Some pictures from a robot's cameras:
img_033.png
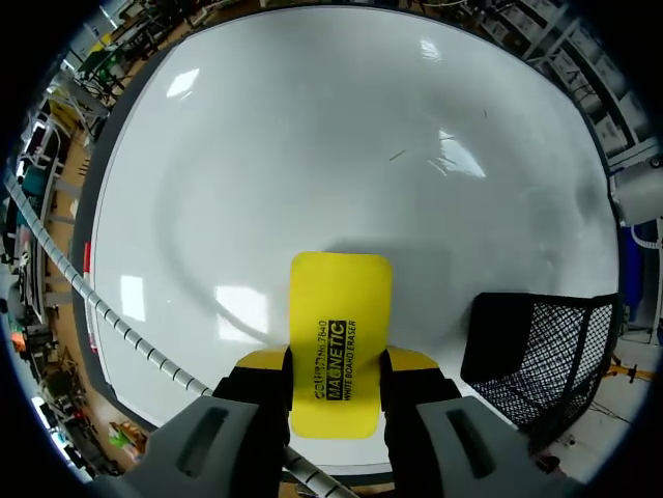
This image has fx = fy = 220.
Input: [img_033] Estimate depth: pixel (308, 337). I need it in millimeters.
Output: Around 91 millimeters.
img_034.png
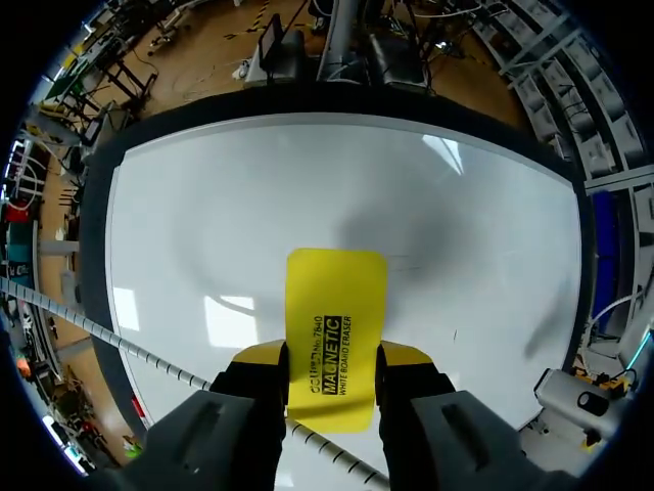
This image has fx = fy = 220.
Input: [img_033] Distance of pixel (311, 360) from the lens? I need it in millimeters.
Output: Around 90 millimeters.
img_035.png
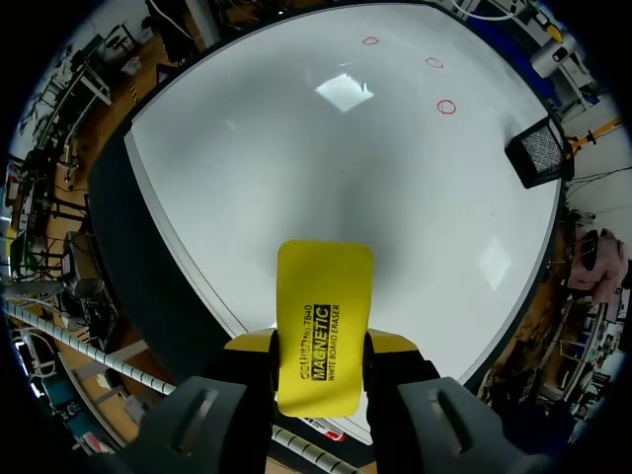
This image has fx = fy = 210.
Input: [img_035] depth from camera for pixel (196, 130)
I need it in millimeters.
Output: Around 182 millimeters.
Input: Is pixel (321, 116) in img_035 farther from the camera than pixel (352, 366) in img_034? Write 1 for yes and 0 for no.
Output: 1
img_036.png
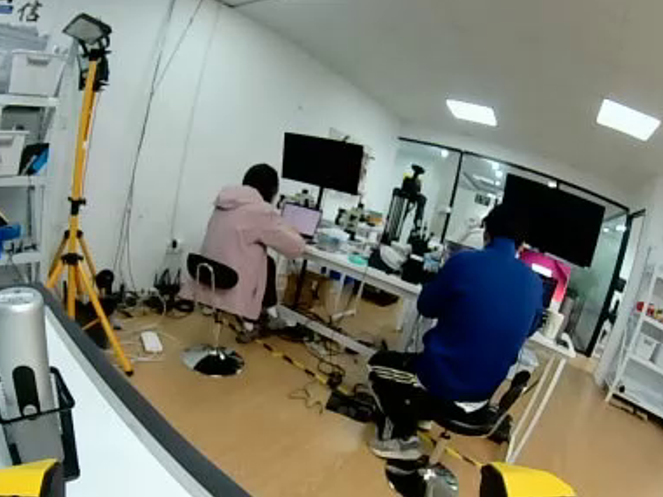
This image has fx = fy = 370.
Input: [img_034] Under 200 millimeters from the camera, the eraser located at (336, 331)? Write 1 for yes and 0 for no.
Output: 1
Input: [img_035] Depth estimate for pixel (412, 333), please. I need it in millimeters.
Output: Around 170 millimeters.
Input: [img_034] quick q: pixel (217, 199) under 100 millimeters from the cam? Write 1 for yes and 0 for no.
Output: 0
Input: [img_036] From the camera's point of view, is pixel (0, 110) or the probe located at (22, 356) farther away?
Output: Pixel (0, 110).
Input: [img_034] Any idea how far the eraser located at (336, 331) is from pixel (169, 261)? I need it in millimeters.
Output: Around 201 millimeters.
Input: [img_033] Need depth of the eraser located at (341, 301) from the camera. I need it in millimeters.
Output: Around 93 millimeters.
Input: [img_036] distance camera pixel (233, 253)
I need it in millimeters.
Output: Around 1816 millimeters.
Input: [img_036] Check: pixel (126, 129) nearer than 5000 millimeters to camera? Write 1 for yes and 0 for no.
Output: 1
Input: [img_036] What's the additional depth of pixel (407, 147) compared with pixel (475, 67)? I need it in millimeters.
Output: Around 2816 millimeters.
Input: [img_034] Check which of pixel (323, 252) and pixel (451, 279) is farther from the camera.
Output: Pixel (451, 279).
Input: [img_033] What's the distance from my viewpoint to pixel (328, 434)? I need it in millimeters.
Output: Around 84 millimeters.
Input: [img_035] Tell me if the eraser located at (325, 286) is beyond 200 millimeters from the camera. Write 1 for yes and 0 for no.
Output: 0
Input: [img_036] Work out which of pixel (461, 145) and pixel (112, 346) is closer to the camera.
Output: Pixel (112, 346).
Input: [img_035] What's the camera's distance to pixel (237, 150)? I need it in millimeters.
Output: Around 180 millimeters.
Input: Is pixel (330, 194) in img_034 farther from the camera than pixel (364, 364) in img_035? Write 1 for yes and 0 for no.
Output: 1
